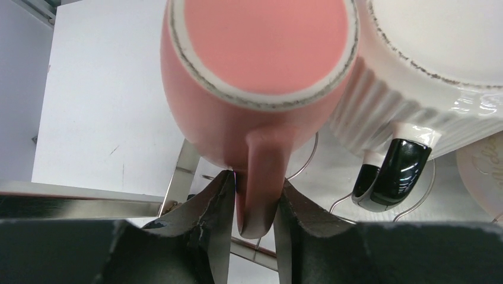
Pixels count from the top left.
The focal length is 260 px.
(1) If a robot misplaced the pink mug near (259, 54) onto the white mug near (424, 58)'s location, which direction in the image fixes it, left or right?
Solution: Left
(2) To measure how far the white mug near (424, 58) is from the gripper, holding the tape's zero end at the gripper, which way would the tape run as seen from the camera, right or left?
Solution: Right
